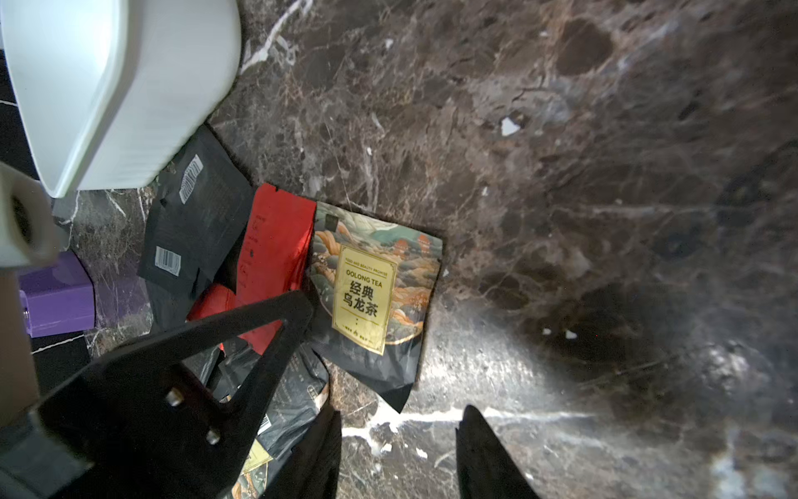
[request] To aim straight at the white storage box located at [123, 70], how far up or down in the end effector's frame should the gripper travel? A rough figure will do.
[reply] Go 10 cm up.
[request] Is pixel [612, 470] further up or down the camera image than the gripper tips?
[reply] In the camera image, pixel [612, 470] appears further down.
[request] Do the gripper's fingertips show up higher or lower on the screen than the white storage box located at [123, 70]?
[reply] In the shot, the gripper's fingertips appear lower than the white storage box located at [123, 70].
